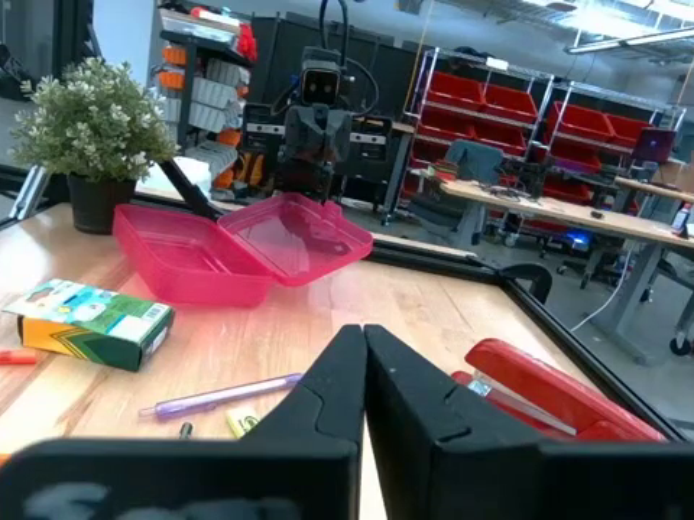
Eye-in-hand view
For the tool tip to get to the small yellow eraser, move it 6.6 cm to the left, 17.1 cm down and 17.9 cm forward.
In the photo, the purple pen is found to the left of the gripper.
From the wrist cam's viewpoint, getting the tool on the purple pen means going down.
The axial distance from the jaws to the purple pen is 19.8 cm.
